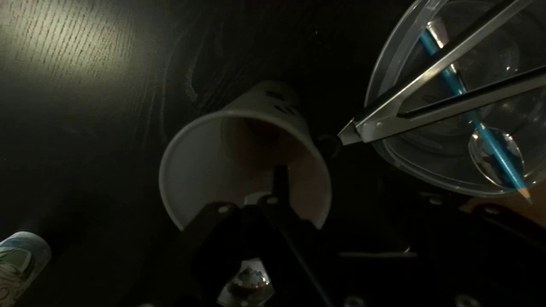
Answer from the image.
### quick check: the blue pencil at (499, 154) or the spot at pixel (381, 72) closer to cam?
The spot at pixel (381, 72).

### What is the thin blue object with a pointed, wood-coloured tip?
It looks like a pencil.

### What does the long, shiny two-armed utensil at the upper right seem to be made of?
It seems to be made of metal.

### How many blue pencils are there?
Just one.

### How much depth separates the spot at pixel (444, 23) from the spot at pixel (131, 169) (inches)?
Something like 3.9in.

